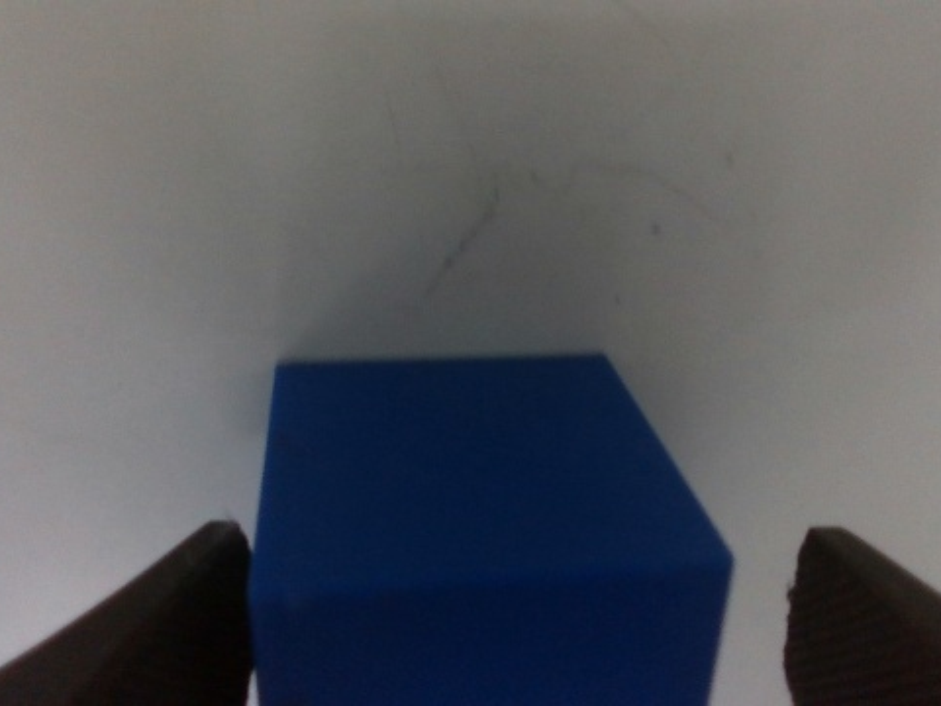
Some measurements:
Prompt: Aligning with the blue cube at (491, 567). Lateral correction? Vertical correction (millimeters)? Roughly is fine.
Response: That's 5 mm left and 15 mm up.

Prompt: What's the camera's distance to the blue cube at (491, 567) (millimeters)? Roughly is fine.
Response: Looks like 97 mm.

